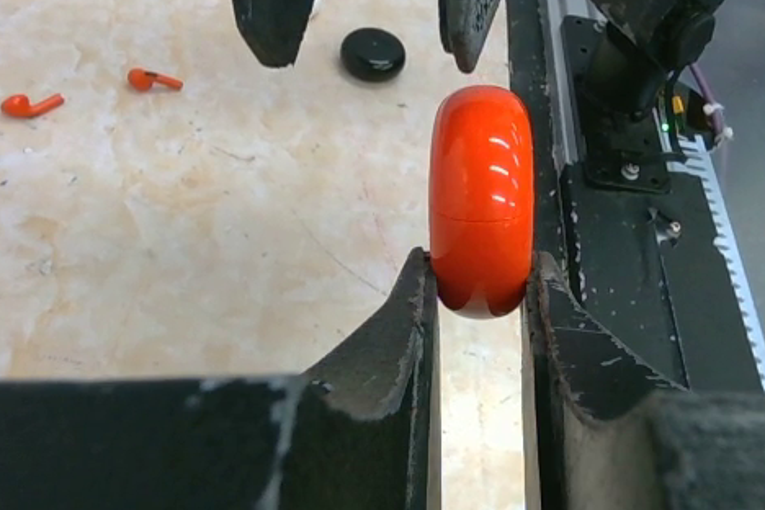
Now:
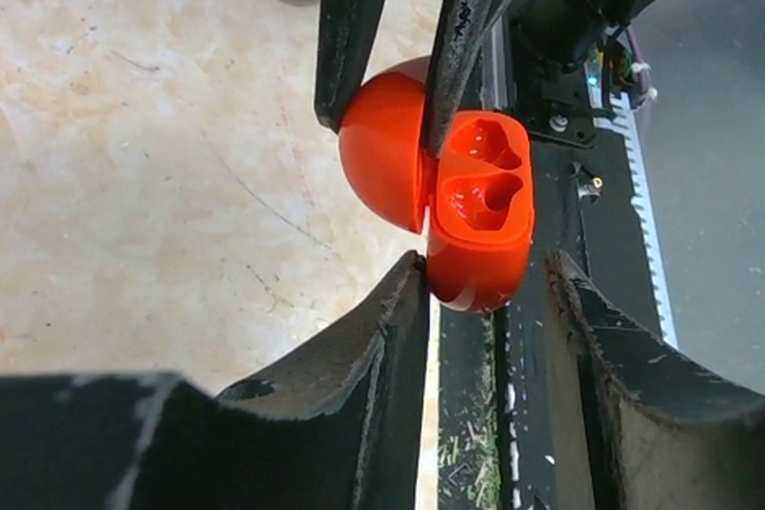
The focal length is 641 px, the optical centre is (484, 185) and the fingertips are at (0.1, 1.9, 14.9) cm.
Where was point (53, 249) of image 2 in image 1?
[169, 324]
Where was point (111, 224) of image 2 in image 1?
[218, 299]
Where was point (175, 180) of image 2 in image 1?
[271, 256]
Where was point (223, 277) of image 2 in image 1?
[316, 341]
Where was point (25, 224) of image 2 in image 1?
[147, 304]
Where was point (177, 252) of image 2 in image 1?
[275, 321]
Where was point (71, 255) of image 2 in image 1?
[184, 329]
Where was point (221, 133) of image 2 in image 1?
[310, 210]
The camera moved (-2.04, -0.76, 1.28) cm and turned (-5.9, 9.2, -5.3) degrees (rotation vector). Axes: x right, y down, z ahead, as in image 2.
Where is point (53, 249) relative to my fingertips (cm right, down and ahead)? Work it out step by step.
Same point in image 1: (169, 324)
Lens distortion: small, but there's too little parallax to triangulate reliably
Depth by eye ≈ 29.5 cm
Right of the camera ≈ -20.1 cm
Down from the camera ≈ 3.0 cm
From the fingertips = (right, down, depth) − fingertips = (-20.1, 3.0, 29.5) − (0.1, 1.9, 14.9) = (-20.2, 1.1, 14.6) cm
Between the fingers? no
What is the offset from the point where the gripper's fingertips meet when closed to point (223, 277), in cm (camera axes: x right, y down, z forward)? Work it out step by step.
Same point in image 1: (316, 341)
Lens distortion: small
With the camera's turn undone = (316, 341) rotated by (5.9, -9.2, 5.3) degrees = (193, 258)
Shift in x = 193 − 223 = -30 px
Pixels from centre = 193 − 484 = -291 px
Depth = (focal length × move right − pixels from centre × move ahead) ÷ shift = (641 × (-2.04) − (-291) × 1.28) ÷ (-30) = (-1307.64 − (-372.48)) ÷ (-30) = -935.16 ÷ (-30) = 31.2 cm
Right of the camera = (x − centre x) × depth ÷ focal length = (223 − 484) × 31.2 ÷ 641 = -12.7 cm
Down from the camera = (y − centre y) × depth ÷ focal length = (277 − 185) × 31.2 ÷ 641 = 4.5 cm
From the fingertips = (right, down, depth) − fingertips = (-12.7, 4.5, 31.2) − (0.1, 1.9, 14.9) = (-12.8, 2.6, 16.3) cm
Between the fingers? no
